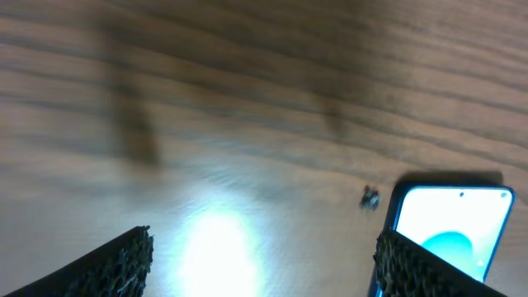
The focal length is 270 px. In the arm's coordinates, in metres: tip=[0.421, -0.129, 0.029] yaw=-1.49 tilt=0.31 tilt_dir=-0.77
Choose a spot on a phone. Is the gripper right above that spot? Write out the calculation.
Phone: at (450, 218)
Going straight down, the gripper lands at: (245, 199)
Error right in the image ≈ 0.114 m
Error up in the image ≈ -0.016 m
Image right, in the arm's axes = (cos(yaw), sin(yaw)) = (cos(-1.49), sin(-1.49)) = (0.081, -0.997)
Image up, in the arm's axes = (-sin(yaw), cos(yaw)) = (0.997, 0.081)
Move = error right × image right + error up × image up = 0.114 × (0.081, -0.997) + (-0.016) × (0.997, 0.081) = (-0.007, -0.115) m
Goal = tip + move = (0.421, -0.129) + (-0.007, -0.115) = (0.414, -0.244) m
Length of the move = √((-0.007)² + (-0.115)²) = 0.115 m
Lined up (within 0.02 m)? 0.115 ≥ 0.02, so no
